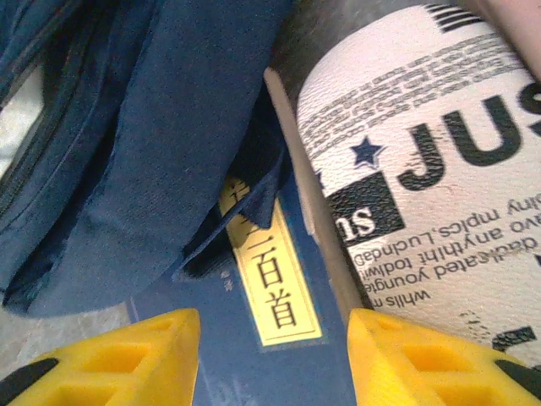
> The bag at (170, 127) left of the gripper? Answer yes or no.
Yes
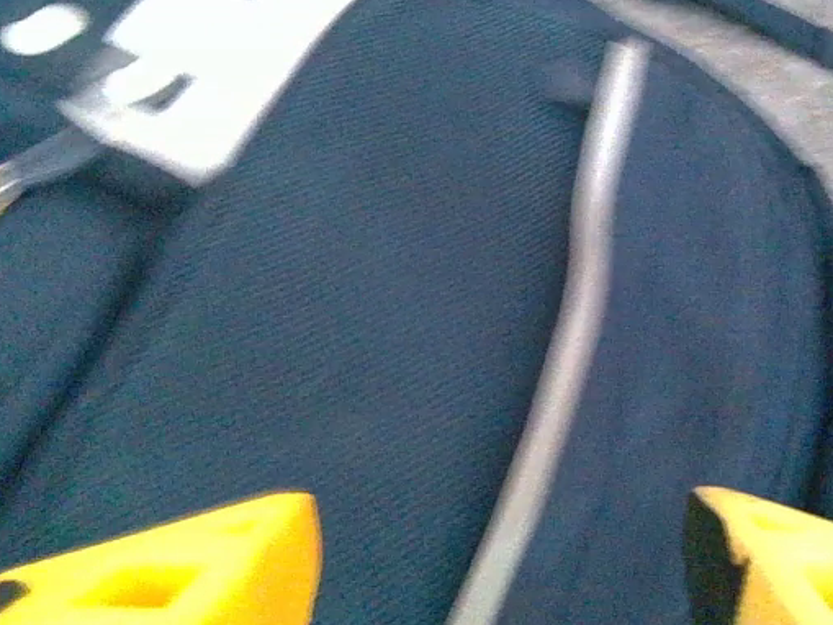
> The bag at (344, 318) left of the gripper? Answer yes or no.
Yes
